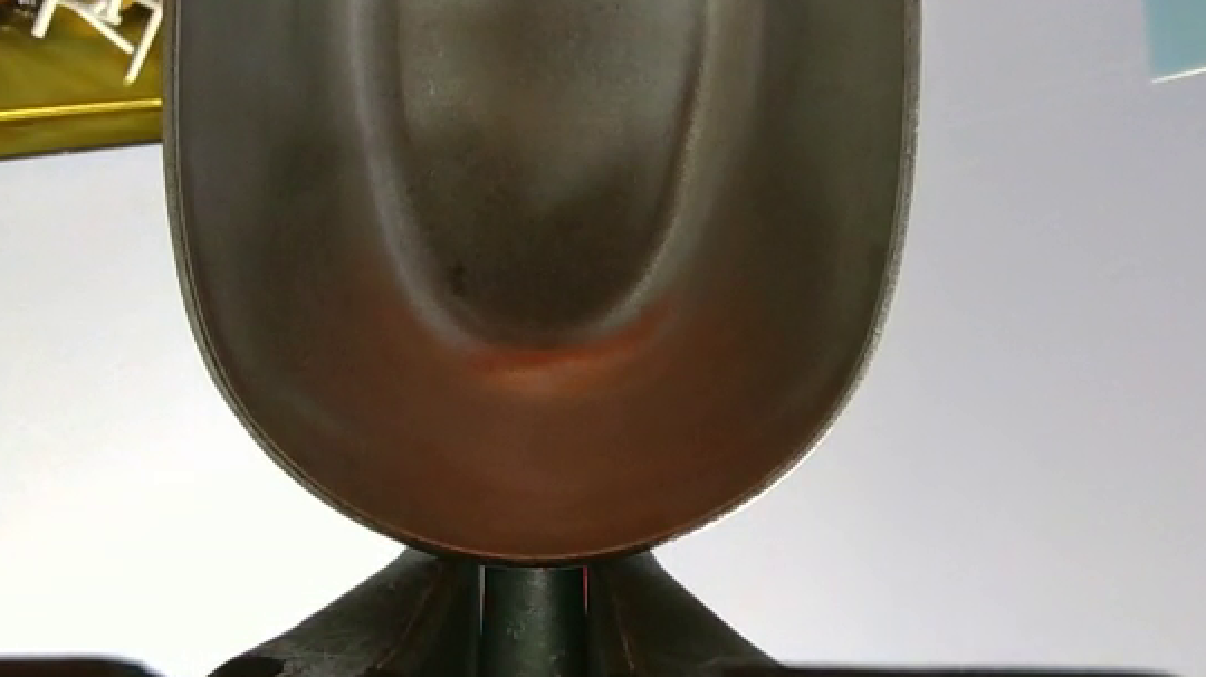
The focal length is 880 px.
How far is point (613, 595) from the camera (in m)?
0.09
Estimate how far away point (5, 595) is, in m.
0.51
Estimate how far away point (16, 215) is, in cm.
50.8
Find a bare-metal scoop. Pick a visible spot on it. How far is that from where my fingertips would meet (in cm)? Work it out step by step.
Where the fingertips would meet: pixel (537, 502), depth: about 14.9 cm
Bare-metal scoop: pixel (539, 141), depth: about 12.1 cm
Forward = object depth - fingertip depth = 12.1 - 14.9 = -2.8 cm
Right of the fingertips: about 0.1 cm
Down from the fingertips: about -5.3 cm
Straight-line distance = sqrt(forward^2 + right^2 + down^2) = sqrt((-2.8)^2 + 0.1^2 + (-5.3)^2) = 6.0 cm
